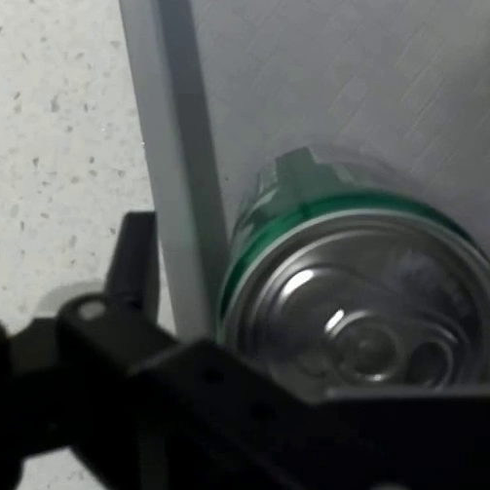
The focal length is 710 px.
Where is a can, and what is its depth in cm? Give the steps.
Position in the image: (362, 303)
Edge pixels: (225, 281), (485, 256)
Apparent size = √((485 - 225)² + (281 - 256)²) = 261 px
Real size ≈ 5.0 cm
Distance from the camera = focal length · real size / apparent size = 710 · 5.0 / 261 = 13.6 cm
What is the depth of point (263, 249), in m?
0.136
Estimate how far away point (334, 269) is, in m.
0.134
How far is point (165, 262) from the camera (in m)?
0.223
